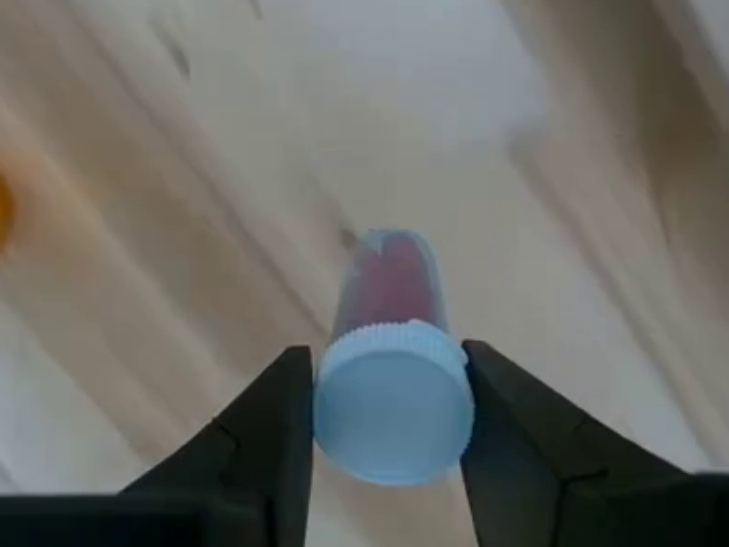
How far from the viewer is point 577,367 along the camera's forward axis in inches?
7.78

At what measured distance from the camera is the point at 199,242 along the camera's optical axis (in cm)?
18.4

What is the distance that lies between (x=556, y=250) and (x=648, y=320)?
0.123ft

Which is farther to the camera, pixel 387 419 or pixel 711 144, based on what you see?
pixel 711 144

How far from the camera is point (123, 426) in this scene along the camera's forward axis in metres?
0.199

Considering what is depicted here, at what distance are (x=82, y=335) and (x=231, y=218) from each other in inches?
2.52

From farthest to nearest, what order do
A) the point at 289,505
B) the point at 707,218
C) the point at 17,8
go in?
the point at 707,218, the point at 17,8, the point at 289,505

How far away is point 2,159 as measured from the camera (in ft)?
0.576

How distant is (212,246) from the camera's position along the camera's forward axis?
18.4 centimetres

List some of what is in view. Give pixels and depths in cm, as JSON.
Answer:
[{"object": "pink medicine bottle", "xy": [393, 289], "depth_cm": 11.3}]

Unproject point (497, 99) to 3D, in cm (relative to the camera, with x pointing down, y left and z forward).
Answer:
(-5.0, -3.8, 17.6)

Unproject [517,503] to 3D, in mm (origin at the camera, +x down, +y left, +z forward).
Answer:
(28, -18, 75)

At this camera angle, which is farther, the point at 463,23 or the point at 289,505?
the point at 463,23

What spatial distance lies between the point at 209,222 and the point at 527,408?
0.128 metres

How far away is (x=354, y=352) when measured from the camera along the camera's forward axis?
88 millimetres

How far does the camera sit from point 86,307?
0.188m

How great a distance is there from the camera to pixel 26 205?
0.179 metres

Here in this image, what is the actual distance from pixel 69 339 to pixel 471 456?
0.151m
